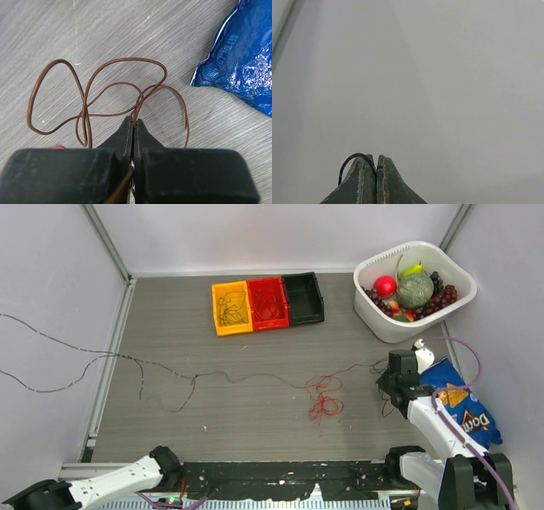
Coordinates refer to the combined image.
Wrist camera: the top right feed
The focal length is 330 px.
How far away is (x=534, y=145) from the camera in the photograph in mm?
945

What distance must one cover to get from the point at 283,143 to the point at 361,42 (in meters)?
0.340

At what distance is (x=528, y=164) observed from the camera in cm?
96.2

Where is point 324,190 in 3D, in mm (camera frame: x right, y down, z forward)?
(-239, 254, 901)

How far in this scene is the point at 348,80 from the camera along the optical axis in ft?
2.697

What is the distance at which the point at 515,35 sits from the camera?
0.842 m

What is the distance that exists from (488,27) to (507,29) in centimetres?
5.1

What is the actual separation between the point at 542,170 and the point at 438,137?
0.339 m

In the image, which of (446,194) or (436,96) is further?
(446,194)

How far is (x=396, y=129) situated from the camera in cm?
87.6

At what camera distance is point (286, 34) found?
0.761 metres

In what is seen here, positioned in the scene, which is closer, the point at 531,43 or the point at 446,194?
the point at 531,43

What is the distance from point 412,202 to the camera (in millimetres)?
88

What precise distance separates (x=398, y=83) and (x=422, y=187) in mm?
320

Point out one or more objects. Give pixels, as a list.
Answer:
- thin black wire [358,154]

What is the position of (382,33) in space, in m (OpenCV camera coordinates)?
(-0.064, -0.166, 0.801)

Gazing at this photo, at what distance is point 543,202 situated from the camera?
100.8 cm

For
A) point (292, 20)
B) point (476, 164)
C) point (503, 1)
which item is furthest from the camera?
point (476, 164)
